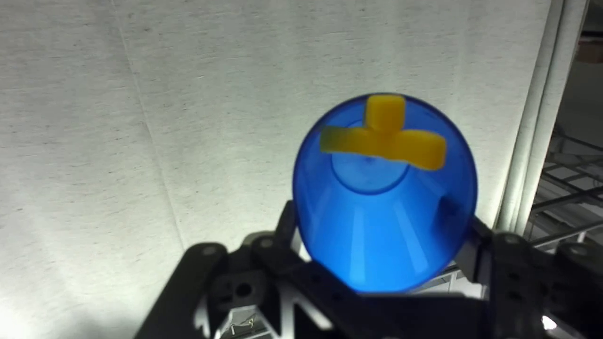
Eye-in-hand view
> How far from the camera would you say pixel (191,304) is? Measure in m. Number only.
0.090
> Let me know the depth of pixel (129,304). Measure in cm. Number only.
126.9
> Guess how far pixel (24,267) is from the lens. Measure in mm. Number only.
1100
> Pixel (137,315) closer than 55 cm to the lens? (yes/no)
no
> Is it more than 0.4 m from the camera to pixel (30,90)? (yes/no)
yes
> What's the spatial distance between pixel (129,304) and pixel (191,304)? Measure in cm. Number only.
140.4
